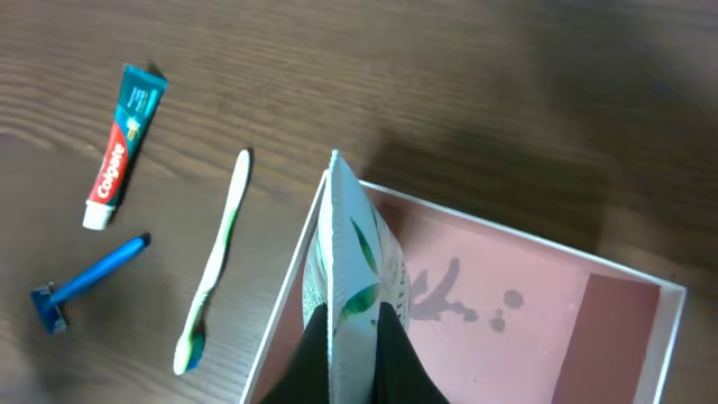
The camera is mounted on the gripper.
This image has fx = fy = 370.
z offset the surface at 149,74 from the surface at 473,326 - 5.3 cm
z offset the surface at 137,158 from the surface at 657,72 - 5.5 cm
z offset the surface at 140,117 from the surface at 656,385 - 14.7 cm
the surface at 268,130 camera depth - 31.0 cm
